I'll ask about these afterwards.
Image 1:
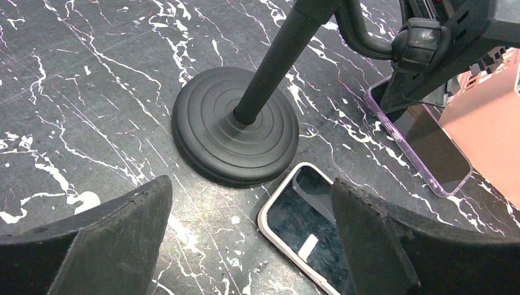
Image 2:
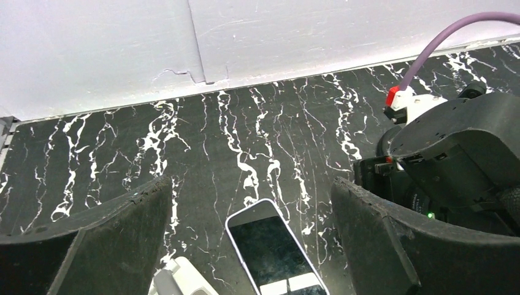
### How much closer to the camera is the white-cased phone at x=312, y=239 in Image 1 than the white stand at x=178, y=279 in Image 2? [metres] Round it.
0.11

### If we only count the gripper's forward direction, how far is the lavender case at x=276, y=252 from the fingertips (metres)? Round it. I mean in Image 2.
0.03

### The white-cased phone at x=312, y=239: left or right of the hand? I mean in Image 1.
right

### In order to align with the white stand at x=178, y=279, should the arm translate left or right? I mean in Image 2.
left

